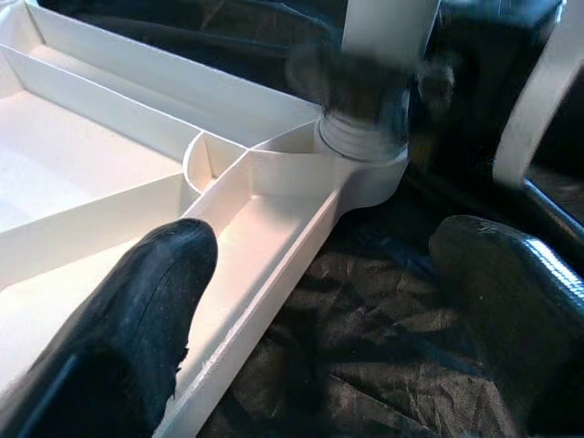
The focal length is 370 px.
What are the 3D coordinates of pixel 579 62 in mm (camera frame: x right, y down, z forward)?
(80, -44, 102)

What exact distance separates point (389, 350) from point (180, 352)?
77mm

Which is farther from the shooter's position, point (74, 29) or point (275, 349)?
point (74, 29)

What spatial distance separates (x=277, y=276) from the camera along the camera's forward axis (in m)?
0.115

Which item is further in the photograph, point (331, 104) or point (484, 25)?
point (331, 104)

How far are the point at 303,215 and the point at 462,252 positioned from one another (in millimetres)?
84

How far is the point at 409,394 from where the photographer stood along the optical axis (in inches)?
4.67

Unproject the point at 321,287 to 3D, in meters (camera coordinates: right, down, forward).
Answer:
(0.011, 0.027, 0.143)

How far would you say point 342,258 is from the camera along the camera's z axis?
15.1 centimetres

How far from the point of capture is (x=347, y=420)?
11.4 cm

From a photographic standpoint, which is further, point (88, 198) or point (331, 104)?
point (88, 198)

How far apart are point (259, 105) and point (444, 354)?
5.78 inches

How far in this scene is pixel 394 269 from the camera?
148 mm

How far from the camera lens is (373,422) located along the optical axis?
4.48 inches

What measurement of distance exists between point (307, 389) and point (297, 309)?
2.8cm

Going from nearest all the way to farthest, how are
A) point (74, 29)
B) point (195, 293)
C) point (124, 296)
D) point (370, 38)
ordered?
point (124, 296), point (195, 293), point (370, 38), point (74, 29)

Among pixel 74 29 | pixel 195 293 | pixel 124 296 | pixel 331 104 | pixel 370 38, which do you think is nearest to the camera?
pixel 124 296

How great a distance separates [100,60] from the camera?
0.778 ft

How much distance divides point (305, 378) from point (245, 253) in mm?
53

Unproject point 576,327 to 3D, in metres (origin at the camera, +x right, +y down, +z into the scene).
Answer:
(0.045, 0.017, 0.058)

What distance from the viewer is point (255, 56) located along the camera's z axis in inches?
9.97

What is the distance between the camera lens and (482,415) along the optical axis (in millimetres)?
114

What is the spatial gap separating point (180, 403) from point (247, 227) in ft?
0.273
